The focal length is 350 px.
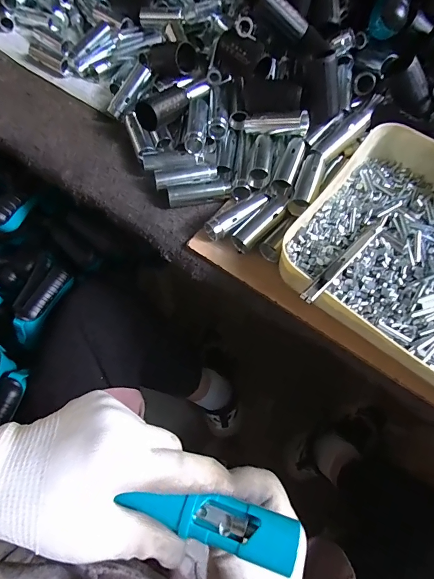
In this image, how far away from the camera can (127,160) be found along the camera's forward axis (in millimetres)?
420

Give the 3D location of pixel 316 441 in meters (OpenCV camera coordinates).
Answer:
(0.205, 0.314, 0.730)

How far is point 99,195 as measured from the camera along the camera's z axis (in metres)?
0.404

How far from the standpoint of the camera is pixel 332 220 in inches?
13.73

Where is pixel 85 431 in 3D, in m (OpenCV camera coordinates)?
(-0.074, 0.080, 0.199)

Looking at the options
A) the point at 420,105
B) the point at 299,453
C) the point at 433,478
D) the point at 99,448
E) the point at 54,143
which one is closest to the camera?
the point at 99,448

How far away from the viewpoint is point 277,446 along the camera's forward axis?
2.490ft

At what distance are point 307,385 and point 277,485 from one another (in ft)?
1.769

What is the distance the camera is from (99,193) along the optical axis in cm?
40.4

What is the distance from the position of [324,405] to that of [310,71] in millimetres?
615

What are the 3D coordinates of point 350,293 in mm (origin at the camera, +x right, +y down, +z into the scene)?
(115, 3, 306)

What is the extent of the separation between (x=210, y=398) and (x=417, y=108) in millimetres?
595

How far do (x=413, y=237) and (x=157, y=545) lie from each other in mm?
317

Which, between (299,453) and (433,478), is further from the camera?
(299,453)

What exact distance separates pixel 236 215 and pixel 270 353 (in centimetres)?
50.1

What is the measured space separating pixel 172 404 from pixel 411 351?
0.550 meters

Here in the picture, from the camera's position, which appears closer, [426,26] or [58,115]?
[426,26]

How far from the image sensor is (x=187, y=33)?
0.479 metres

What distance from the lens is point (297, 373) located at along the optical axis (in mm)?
777

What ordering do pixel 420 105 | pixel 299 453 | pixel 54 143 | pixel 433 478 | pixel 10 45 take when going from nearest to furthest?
1. pixel 420 105
2. pixel 54 143
3. pixel 10 45
4. pixel 433 478
5. pixel 299 453

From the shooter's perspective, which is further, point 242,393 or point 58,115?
point 242,393

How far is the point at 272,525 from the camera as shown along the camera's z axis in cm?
20.5

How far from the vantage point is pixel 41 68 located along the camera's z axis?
1.679ft
